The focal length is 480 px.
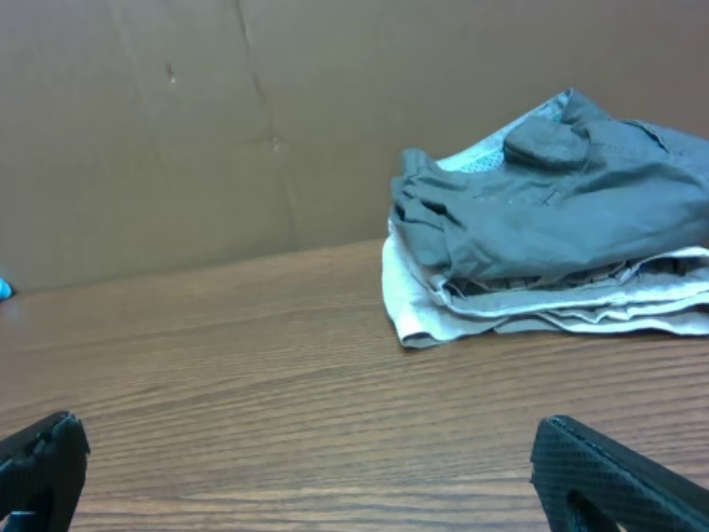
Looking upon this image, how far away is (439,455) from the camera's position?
0.316 meters

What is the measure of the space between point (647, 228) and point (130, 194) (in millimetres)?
577

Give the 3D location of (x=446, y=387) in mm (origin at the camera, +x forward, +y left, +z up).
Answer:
(371, -69, -92)

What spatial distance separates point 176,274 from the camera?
2.119 ft

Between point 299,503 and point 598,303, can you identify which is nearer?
point 299,503

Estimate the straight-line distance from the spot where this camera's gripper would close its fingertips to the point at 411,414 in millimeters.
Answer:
271

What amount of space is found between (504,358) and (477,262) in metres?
0.079

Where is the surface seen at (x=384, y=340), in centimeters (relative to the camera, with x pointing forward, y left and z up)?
(43.7, -2.6, -6.7)

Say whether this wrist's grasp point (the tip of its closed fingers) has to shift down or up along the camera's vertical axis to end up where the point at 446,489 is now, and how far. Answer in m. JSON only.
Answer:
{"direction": "down", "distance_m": 0.100}

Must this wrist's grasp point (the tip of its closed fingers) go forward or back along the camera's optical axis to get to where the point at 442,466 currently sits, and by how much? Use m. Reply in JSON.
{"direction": "forward", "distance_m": 0.214}

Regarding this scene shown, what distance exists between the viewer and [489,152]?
0.593 meters

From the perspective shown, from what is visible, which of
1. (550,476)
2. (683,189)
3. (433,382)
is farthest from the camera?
(683,189)

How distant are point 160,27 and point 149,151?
0.148m

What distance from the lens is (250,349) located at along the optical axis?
45.8 centimetres

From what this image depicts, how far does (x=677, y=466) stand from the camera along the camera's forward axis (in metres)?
0.288

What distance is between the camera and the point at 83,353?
19.55 inches

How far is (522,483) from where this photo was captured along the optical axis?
29.0cm

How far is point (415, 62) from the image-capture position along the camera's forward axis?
56.5cm

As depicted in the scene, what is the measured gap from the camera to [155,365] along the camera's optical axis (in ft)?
1.494

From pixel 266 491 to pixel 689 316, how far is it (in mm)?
334

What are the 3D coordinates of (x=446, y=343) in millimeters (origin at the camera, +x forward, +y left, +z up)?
(419, -78, -66)

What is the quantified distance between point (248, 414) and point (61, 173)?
1.475 feet

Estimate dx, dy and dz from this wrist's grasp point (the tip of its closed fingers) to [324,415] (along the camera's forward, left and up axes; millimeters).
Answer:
(269, 14, -79)

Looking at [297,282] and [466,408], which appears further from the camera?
[297,282]

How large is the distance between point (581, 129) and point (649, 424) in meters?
0.327

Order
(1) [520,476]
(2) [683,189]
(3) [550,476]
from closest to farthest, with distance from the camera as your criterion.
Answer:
(3) [550,476] < (1) [520,476] < (2) [683,189]
